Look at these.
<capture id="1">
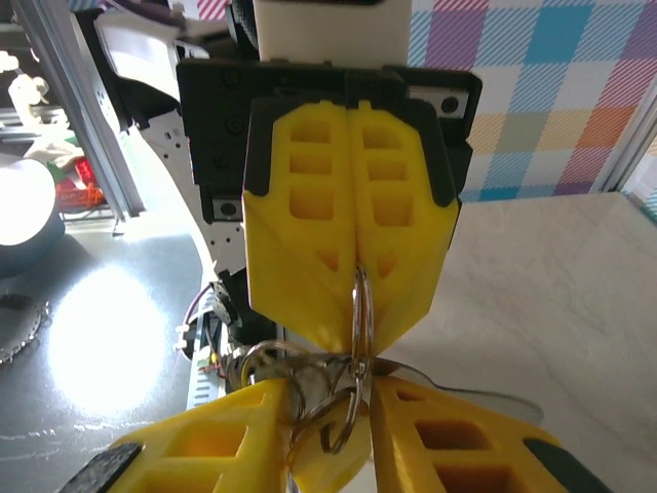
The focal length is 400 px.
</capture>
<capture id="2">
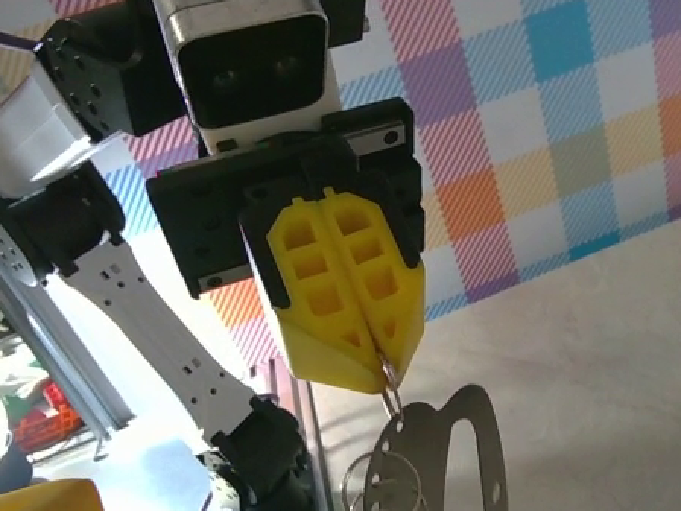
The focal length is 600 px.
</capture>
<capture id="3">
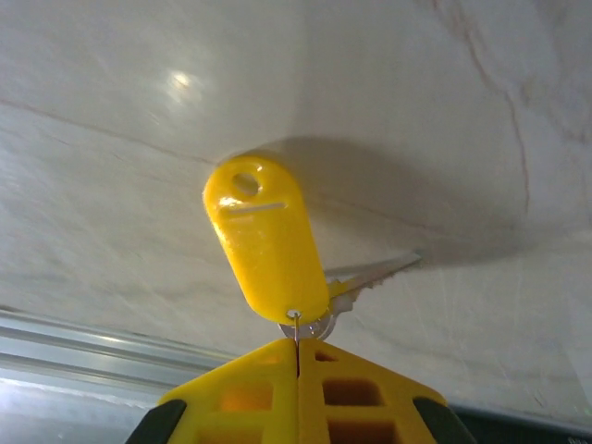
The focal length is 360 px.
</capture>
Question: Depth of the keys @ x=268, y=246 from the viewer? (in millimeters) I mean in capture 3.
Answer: 83mm.

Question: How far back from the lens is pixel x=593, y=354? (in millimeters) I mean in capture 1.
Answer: 567mm.

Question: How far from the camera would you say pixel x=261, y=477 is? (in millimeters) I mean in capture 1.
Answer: 60mm.

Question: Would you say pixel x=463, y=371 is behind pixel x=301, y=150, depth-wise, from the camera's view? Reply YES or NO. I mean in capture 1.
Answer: YES.

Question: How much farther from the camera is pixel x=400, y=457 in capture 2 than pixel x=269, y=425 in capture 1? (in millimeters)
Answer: 96mm.

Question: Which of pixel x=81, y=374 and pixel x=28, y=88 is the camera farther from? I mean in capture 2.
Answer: Pixel x=81, y=374.

